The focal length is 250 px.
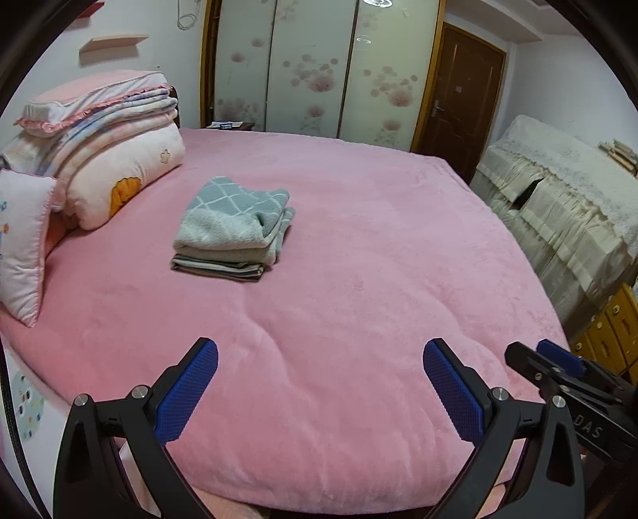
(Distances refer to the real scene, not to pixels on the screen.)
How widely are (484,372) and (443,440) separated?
0.170 m

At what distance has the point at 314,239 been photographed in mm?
609

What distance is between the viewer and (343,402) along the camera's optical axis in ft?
1.057

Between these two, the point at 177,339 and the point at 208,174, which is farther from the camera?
the point at 208,174

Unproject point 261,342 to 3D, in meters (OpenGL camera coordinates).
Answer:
(-0.094, -0.118, -0.390)

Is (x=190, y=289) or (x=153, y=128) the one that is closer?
(x=190, y=289)

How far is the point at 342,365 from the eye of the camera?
37.2 cm

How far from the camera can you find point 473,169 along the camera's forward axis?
2499 millimetres

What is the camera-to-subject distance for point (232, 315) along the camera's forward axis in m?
0.422

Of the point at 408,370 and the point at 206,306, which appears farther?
the point at 206,306

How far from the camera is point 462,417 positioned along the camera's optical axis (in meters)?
0.069

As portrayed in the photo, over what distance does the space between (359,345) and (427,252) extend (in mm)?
356

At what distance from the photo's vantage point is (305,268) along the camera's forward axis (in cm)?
53.0

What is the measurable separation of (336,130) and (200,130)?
1.193 metres

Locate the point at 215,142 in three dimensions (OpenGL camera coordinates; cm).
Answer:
(-62.3, 78.4, -125.2)

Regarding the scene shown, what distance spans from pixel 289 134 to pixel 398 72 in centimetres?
119.5

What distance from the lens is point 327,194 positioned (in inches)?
31.68

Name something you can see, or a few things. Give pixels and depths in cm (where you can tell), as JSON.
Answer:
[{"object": "brown door", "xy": [458, 96], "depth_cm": 193.5}, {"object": "small pink cushion", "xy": [21, 238]}, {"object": "pink bed", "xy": [358, 280], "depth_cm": 51.6}]
